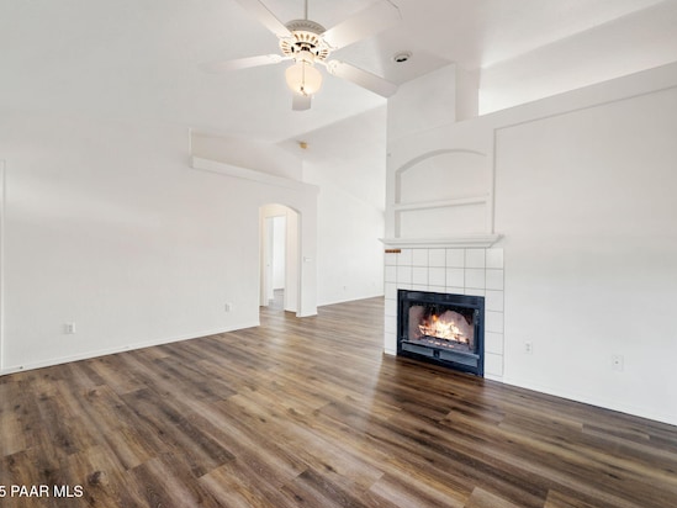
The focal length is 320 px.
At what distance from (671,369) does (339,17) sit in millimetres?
3584

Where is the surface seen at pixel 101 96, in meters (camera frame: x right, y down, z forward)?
(-2.45, -1.63, 3.45)

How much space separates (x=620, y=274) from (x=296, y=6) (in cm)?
319

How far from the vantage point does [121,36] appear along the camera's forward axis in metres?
2.57

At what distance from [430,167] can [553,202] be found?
1301 mm

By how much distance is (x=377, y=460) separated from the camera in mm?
1884

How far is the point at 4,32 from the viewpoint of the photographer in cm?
242

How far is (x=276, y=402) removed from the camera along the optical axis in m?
2.66

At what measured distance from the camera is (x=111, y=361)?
375cm

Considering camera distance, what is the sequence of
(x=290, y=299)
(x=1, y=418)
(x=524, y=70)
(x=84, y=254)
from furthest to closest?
(x=290, y=299) > (x=84, y=254) > (x=524, y=70) > (x=1, y=418)

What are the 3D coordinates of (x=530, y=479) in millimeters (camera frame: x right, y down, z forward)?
(1053, 1228, 1688)

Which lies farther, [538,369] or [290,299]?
[290,299]

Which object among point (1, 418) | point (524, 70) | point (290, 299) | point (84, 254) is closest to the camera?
point (1, 418)

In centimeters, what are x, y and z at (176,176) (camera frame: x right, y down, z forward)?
(-223, -107, 456)

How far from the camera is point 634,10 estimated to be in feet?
7.32

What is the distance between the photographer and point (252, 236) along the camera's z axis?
17.6ft

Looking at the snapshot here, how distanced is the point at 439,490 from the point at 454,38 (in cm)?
338

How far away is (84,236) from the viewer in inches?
152

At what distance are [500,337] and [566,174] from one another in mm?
1571

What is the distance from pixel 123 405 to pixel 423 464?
7.77ft

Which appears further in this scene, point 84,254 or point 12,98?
point 84,254

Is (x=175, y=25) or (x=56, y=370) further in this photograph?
(x=56, y=370)

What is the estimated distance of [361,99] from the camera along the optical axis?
4.00 m
